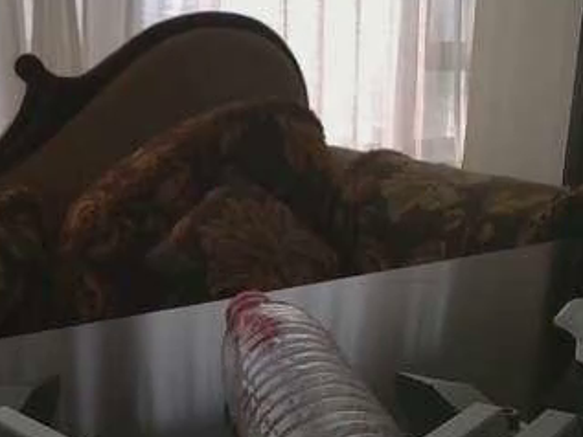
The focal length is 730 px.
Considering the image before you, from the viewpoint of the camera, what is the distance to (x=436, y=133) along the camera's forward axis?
3310 mm

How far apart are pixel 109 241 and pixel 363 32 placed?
178.5 cm

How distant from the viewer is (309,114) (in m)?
1.791

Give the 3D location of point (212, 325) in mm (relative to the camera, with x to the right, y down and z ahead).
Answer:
(-56, 75, 500)

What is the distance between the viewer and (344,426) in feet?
0.866

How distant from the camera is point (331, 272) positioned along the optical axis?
1593 mm

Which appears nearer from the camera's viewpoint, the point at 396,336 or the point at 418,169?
the point at 396,336

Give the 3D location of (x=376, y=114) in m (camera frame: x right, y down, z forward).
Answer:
(0.341, -0.432, 3.081)

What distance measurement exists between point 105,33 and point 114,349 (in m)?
2.046

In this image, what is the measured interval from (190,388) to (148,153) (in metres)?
1.248

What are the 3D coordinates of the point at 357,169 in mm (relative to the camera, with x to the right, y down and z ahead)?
(154, -118, 1783)

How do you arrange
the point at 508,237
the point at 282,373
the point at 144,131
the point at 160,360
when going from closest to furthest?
the point at 282,373, the point at 160,360, the point at 508,237, the point at 144,131

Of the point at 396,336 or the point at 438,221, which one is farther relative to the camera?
the point at 438,221

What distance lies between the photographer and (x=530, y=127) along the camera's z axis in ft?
7.975

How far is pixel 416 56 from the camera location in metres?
3.150

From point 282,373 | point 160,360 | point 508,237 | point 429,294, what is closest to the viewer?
point 282,373

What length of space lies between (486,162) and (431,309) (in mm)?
2130

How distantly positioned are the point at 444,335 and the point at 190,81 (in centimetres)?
137.8

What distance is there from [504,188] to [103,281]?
82.1 centimetres

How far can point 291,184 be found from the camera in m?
1.697

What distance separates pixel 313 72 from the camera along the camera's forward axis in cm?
279.6

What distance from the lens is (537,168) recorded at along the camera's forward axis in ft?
7.989
